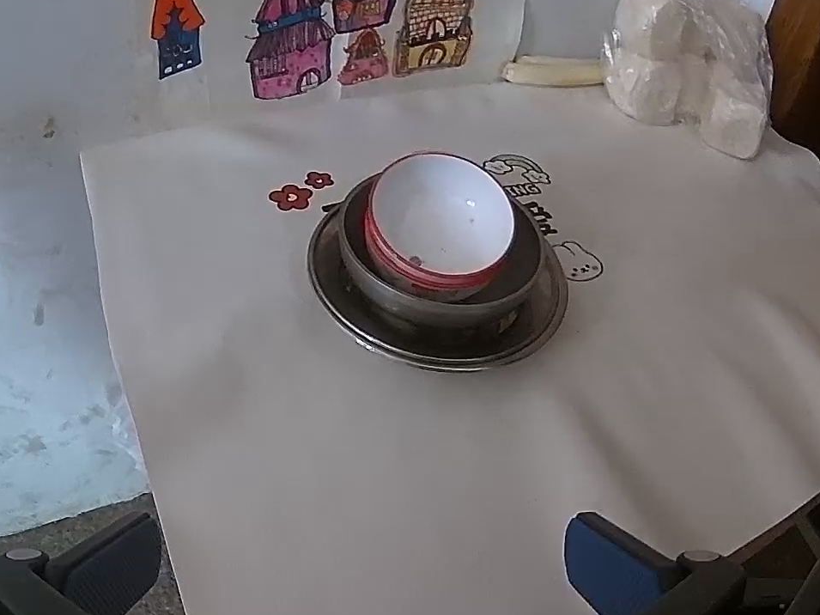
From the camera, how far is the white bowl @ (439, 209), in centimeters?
That's 38.7 centimeters.
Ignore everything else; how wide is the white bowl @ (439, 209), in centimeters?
Probably around 8.9 centimeters.
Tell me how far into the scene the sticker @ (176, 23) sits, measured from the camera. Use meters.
Around 0.452 meters.
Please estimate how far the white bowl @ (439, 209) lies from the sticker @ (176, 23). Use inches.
Estimated: 10.8 inches.
